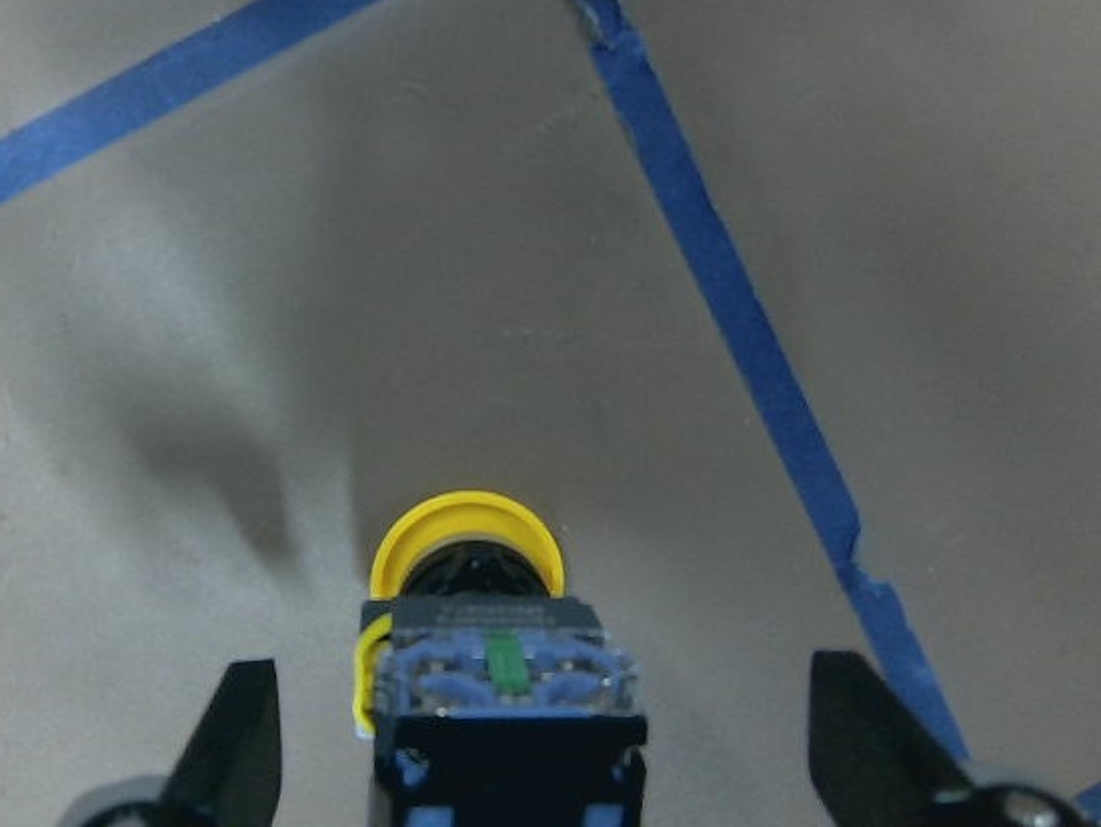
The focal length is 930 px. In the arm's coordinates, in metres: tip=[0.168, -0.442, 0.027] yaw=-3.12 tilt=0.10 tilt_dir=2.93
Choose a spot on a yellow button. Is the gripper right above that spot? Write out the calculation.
Yellow button: pixel (465, 547)
Going straight down, the gripper lands at: (538, 683)
Offset right in the image ~ -0.011 m
Offset up in the image ~ 0.019 m
Image right, in the arm's axes = (cos(yaw), sin(yaw)) = (cos(-3.12), sin(-3.12)) = (-1.000, -0.022)
Image up, in the arm's axes = (-sin(yaw), cos(yaw)) = (0.022, -1.000)
Move = offset right * image right + offset up * image up = -0.011 * (-1.000, -0.022) + 0.019 * (0.022, -1.000) = (0.011, -0.019) m
Goal = tip + move = (0.168, -0.442) + (0.011, -0.019) = (0.179, -0.461) m
Distance to move = sqrt(0.011**2 + (-0.019)**2) = 0.022 m
Lined up (within 0.02 m)? 0.022 >= 0.02, so no
